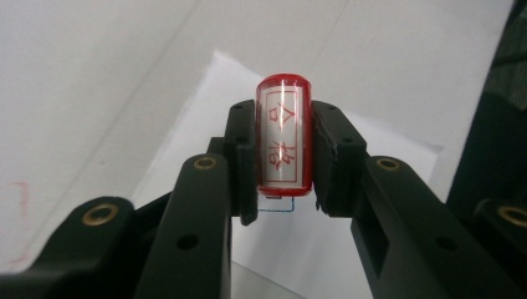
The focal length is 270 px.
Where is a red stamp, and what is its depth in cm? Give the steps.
Position in the image: (284, 135)
Edges: (284, 74), (284, 196)
Size in pixels = 196 − 74 = 122 px
Actual size ≈ 4.8 cm
Depth = focal length × actual size / size in pixels = 270 × 4.8 / 122 = 10.6 cm
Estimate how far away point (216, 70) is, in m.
0.173
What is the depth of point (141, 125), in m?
0.164
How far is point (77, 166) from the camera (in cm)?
15.7
